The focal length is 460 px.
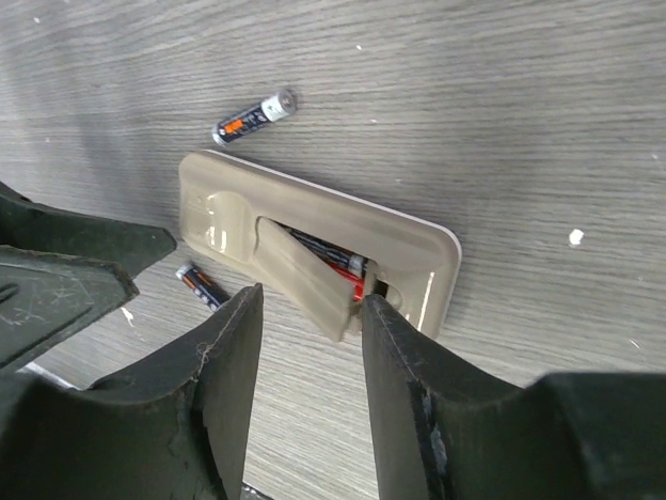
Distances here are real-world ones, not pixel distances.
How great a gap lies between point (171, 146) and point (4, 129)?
18.7cm

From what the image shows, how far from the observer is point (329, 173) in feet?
0.613

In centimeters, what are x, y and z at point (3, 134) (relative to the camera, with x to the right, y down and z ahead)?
(-24.3, -8.5, 33.0)

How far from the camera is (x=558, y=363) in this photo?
0.525ft

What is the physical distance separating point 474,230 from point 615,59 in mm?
63

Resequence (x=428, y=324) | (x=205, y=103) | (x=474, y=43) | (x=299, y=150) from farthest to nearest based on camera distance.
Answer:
(x=205, y=103) > (x=299, y=150) > (x=428, y=324) > (x=474, y=43)

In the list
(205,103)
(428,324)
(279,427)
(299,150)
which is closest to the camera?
(428,324)

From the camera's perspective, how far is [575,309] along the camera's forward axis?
151 millimetres

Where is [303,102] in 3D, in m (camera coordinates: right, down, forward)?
(-0.012, -0.059, 0.183)

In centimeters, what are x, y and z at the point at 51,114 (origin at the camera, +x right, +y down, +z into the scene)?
(-17.9, -8.6, 28.6)

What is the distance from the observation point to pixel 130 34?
0.225 m

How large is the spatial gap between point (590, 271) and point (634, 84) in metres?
0.055

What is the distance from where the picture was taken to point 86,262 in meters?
0.158

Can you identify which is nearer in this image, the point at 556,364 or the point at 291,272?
the point at 556,364

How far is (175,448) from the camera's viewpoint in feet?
0.200

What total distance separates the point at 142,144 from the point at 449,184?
0.170 meters

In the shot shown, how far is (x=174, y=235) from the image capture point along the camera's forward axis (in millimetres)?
255

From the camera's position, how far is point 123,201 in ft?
0.894

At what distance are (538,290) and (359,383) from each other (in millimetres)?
94

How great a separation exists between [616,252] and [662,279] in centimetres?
1.4

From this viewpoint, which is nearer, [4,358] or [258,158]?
[4,358]

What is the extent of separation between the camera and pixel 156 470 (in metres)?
0.058
